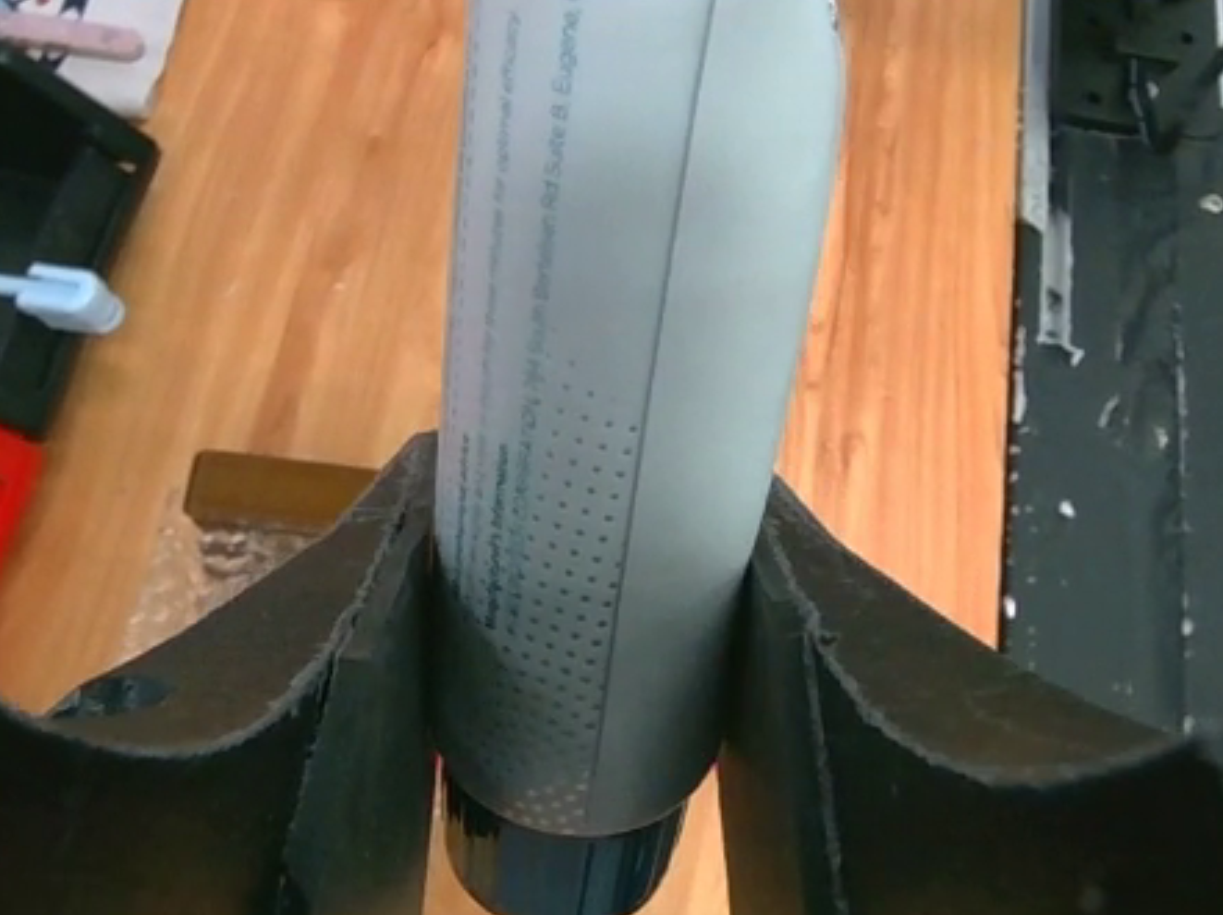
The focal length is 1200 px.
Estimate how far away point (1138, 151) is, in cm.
49.7
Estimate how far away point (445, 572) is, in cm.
10.6
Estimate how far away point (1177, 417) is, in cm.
44.9
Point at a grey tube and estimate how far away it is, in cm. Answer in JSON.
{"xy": [633, 148], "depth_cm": 7.8}
